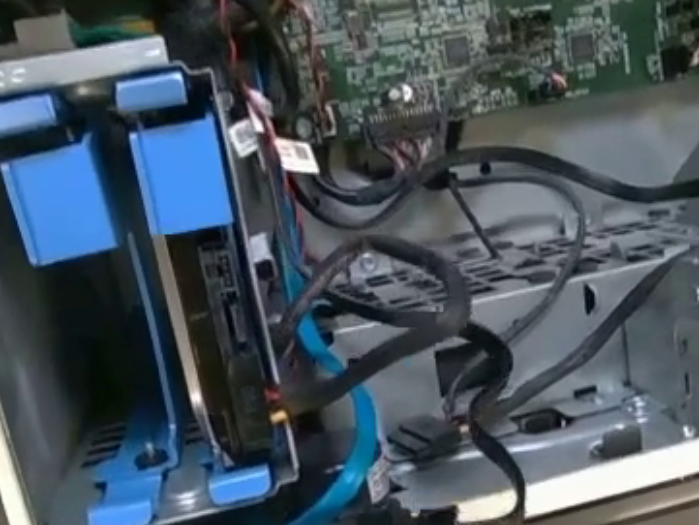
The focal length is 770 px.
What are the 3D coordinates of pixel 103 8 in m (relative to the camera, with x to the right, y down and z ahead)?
(-0.098, -0.101, 0.309)

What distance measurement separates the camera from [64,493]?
8.48 inches

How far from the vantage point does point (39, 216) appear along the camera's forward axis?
187 mm

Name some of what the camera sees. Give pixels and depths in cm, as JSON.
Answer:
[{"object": "disk", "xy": [215, 326], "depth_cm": 20.3}]

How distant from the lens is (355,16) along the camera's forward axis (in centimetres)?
33.1

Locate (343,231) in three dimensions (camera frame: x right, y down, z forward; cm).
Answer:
(-0.3, -1.4, 35.5)

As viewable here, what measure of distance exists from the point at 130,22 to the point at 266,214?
78 millimetres

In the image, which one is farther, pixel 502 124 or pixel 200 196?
pixel 502 124

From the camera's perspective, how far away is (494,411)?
0.27 m

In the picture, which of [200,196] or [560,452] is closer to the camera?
[200,196]

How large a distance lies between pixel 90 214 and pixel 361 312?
11.7cm

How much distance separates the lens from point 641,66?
1.189 ft

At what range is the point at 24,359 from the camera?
0.22 meters

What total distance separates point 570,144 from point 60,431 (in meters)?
0.26

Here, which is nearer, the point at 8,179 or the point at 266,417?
the point at 8,179

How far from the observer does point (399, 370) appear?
26.6 centimetres

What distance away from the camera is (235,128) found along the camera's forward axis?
0.27 meters

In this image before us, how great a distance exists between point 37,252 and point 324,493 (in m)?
0.10
